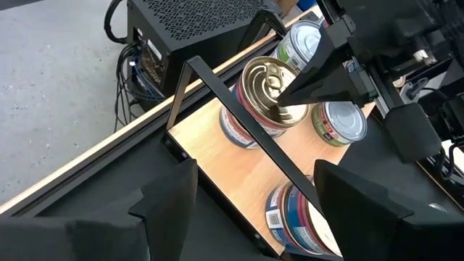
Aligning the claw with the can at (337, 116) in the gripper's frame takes 148 mm right and 44 mm down.
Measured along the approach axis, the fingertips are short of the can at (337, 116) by 251 mm.
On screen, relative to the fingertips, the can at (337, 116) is higher.
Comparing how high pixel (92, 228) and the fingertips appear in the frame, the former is lower.
